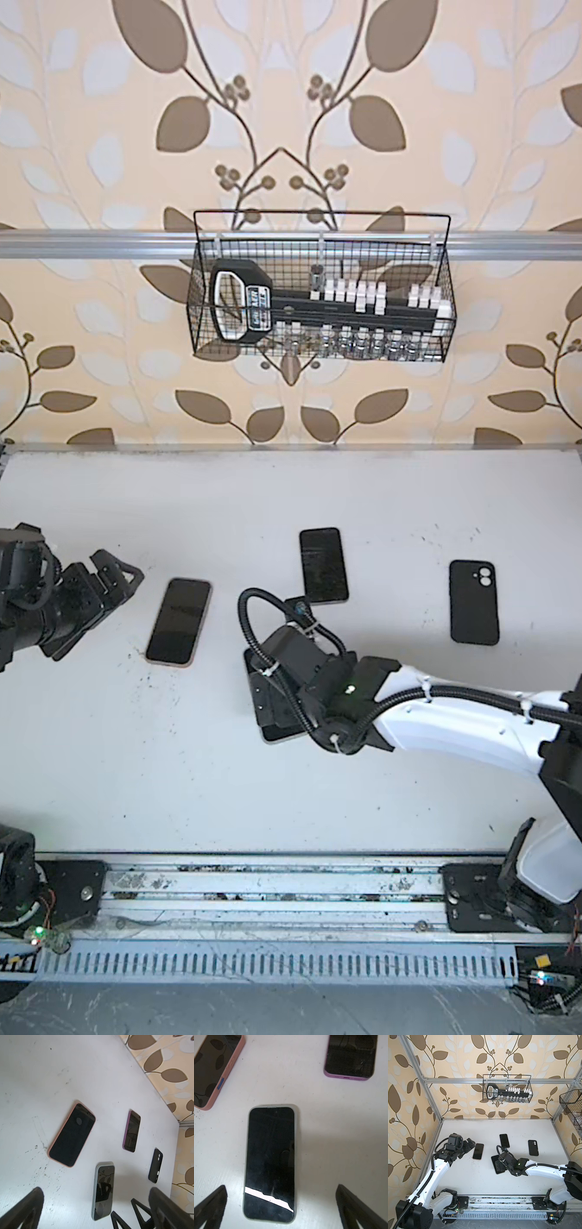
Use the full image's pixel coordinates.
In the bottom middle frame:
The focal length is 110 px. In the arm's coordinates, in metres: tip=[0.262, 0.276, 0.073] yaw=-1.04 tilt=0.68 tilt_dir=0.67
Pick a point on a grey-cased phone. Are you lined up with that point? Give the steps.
Grey-cased phone: pixel (270, 1162)
Going straight down, the gripper lands at: (284, 1177)
Offset right in the image ≈ -0.021 m
Offset up in the image ≈ 0.018 m
Image right, in the arm's axes = (cos(yaw), sin(yaw)) = (cos(-1.04), sin(-1.04)) = (0.506, -0.862)
Image up, in the arm's axes = (-sin(yaw), cos(yaw)) = (0.862, 0.506)
Move = offset right × image right + offset up × image up = -0.021 × (0.506, -0.862) + 0.018 × (0.862, 0.506) = (0.005, 0.027) m
Target = tip + move = (0.262, 0.276) + (0.005, 0.027) = (0.267, 0.303) m
Distance to move = √(0.005² + 0.027²) = 0.027 m
Lined up (within 0.02 m)? 0.027 ≥ 0.02, so no
